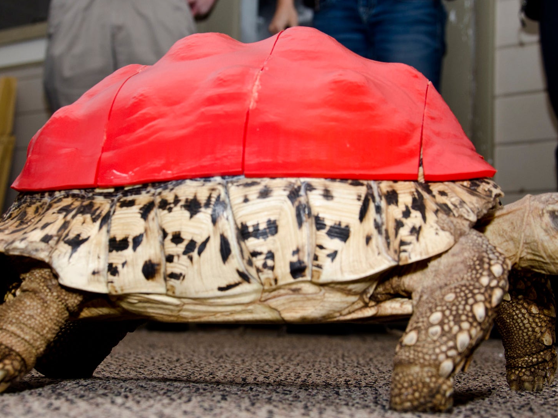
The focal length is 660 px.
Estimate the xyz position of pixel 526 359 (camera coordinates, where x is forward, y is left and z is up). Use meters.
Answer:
(1.33, -0.49, -0.30)

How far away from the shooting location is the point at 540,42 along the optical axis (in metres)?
2.41

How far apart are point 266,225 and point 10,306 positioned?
469 mm

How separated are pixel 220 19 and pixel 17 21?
190 centimetres

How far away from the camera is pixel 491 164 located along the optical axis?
10.8 feet

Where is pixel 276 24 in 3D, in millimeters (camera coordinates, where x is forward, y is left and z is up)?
(2334, 10, 651)

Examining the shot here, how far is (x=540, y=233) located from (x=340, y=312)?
1.33 ft

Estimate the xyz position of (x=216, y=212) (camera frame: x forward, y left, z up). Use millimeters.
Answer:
(1078, 102, -6)

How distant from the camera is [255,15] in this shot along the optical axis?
375 cm

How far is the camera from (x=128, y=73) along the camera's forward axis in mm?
1378

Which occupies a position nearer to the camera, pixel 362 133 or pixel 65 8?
pixel 362 133

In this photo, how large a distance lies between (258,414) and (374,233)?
1.09ft

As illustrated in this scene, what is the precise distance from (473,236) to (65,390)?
0.74 m

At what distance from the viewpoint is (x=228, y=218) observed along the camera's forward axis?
107 centimetres

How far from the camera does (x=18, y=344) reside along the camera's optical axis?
108 centimetres

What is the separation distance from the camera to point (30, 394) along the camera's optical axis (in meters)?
1.09

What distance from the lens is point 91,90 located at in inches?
55.0

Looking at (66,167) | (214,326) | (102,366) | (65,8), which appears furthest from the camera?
(214,326)

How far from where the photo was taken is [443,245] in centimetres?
106

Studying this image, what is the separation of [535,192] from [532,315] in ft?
6.08

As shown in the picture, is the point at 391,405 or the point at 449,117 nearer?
the point at 391,405

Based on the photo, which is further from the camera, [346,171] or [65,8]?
[65,8]

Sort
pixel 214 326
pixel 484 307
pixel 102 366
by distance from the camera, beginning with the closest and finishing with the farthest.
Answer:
pixel 484 307 → pixel 102 366 → pixel 214 326
